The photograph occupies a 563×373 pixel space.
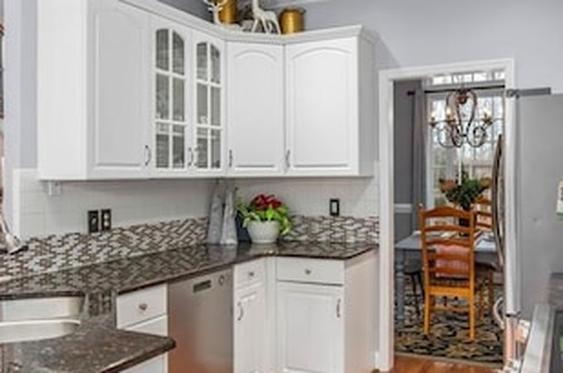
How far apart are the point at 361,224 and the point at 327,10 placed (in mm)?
1471

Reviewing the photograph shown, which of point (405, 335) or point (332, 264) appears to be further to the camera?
point (405, 335)

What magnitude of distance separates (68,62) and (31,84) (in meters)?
0.22

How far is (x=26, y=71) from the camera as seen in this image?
109 inches

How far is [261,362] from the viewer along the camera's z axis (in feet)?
11.4

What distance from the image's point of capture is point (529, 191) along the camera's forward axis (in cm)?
265

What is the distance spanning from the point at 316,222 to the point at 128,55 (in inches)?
68.1

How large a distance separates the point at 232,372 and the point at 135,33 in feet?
6.06

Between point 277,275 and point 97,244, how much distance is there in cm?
105

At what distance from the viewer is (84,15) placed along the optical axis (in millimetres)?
2675

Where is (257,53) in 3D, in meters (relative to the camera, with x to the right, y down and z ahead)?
(-0.14, -0.84, 3.70)

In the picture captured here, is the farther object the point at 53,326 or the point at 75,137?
the point at 75,137

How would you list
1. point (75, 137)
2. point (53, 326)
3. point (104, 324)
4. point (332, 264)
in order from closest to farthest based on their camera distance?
point (104, 324), point (53, 326), point (75, 137), point (332, 264)

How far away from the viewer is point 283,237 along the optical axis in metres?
4.08

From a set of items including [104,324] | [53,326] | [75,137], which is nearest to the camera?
[104,324]

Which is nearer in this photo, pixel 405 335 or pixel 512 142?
pixel 512 142

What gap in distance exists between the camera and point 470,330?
14.5ft

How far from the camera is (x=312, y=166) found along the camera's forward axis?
3656mm

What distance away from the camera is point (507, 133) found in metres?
2.81

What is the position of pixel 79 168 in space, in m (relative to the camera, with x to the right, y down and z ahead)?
(-0.92, -0.08, 2.71)

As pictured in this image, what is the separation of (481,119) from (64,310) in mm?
5544

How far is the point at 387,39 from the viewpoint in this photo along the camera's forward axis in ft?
12.3

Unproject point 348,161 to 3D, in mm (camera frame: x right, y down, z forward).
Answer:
(416, -156, 3552)
